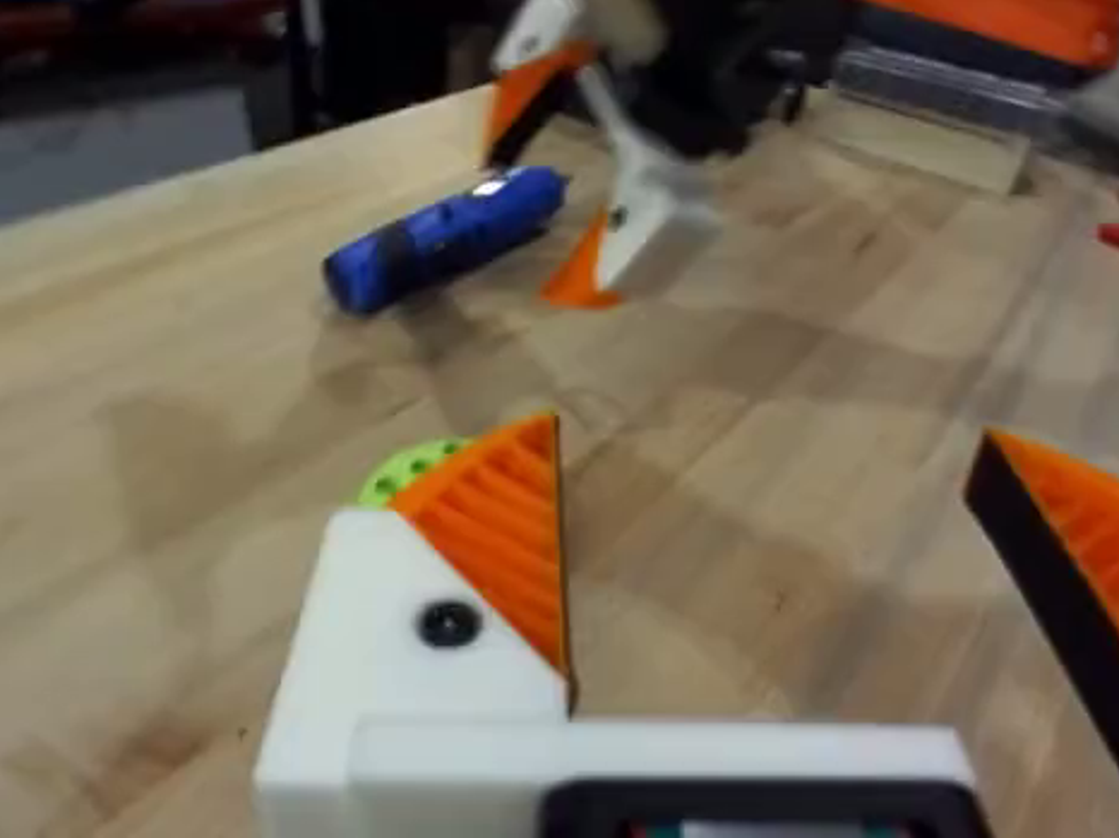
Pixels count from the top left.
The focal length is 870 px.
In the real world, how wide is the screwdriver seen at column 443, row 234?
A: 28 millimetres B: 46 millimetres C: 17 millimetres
B: 46 millimetres
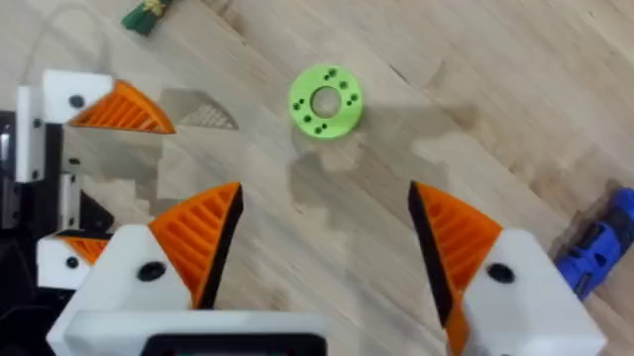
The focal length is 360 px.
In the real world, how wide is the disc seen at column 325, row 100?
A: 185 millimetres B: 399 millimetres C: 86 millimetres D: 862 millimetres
C: 86 millimetres
